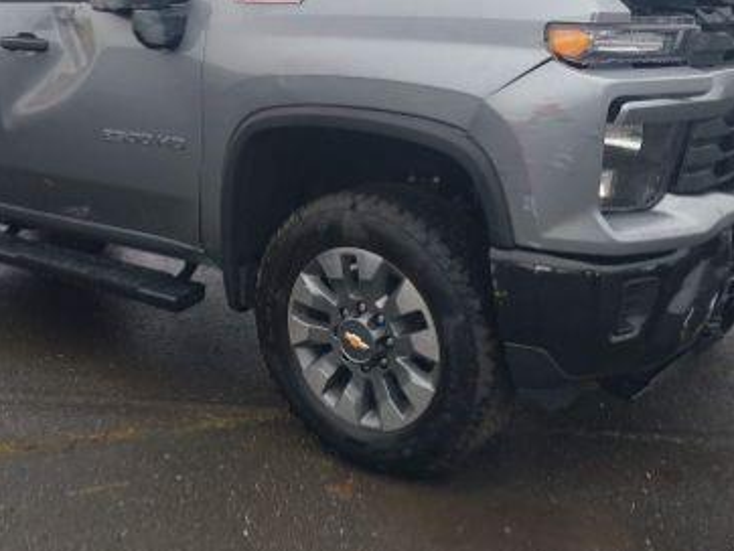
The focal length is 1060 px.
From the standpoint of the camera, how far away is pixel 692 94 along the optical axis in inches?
106

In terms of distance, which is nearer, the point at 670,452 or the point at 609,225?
the point at 609,225

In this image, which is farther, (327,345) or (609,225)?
(327,345)

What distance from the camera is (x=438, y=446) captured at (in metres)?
3.07

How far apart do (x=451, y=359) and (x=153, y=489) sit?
101 centimetres

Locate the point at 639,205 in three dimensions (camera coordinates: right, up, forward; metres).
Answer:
(0.68, 0.18, 2.72)

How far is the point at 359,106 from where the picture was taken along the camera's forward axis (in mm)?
2903

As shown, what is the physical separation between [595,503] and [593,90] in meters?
1.26

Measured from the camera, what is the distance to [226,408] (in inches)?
150

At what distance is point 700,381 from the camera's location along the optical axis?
13.2 ft

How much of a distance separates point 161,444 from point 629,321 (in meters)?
1.61

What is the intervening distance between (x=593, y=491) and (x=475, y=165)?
1.12m

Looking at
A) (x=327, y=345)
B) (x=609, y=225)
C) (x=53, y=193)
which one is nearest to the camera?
(x=609, y=225)

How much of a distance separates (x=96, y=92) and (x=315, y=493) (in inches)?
60.6

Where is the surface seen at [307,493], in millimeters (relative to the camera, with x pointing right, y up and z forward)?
(-181, -645, 3204)

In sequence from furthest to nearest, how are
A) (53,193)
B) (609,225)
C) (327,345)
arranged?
(53,193) → (327,345) → (609,225)

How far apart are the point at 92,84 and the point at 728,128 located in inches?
80.8

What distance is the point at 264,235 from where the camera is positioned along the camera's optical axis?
11.3ft

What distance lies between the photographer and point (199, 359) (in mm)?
4275

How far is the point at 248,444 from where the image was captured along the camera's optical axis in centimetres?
351

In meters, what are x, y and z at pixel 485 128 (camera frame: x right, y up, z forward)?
(0.30, 0.37, 2.70)

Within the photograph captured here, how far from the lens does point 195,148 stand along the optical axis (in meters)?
3.36
